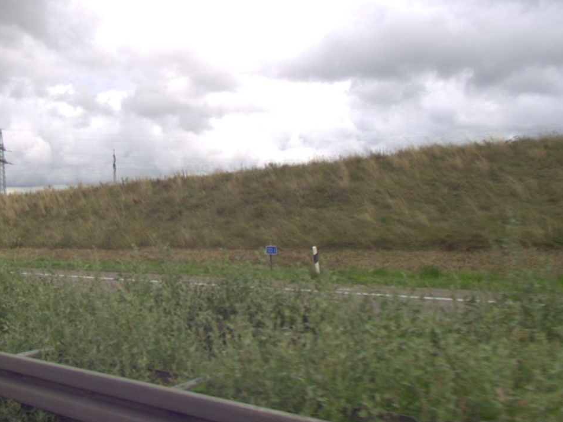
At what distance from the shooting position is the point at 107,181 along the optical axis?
3927cm

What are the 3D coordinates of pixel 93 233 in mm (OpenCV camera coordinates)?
(-10815, 1248, 32893)

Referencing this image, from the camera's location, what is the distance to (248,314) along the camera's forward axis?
33.3ft

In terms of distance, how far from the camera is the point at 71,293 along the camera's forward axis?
6191mm

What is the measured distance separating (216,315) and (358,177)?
19142mm

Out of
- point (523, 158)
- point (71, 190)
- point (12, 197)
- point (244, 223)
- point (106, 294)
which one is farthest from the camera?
point (12, 197)

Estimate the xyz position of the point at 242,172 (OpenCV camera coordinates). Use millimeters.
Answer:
(-2321, -2133, 34146)

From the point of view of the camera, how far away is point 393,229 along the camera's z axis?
78.4ft

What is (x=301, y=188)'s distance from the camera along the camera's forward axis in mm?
29248

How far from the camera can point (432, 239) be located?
22.6 metres

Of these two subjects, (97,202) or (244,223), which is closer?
(244,223)

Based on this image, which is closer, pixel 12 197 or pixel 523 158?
pixel 523 158

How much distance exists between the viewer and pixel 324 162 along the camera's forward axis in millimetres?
30793

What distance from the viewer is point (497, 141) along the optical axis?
26.9 m

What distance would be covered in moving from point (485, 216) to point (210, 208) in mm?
13127

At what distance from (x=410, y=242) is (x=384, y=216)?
2254mm

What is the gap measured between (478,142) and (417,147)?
2.57 meters

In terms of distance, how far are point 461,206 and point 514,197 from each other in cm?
173

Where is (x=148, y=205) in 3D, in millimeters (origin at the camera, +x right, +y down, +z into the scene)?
(-7661, -318, 33369)

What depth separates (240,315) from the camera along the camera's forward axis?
10.2 m

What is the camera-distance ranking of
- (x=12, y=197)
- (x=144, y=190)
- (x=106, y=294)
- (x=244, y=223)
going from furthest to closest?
(x=12, y=197) → (x=144, y=190) → (x=244, y=223) → (x=106, y=294)

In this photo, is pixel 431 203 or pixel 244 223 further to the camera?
pixel 244 223

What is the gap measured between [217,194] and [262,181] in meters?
2.55
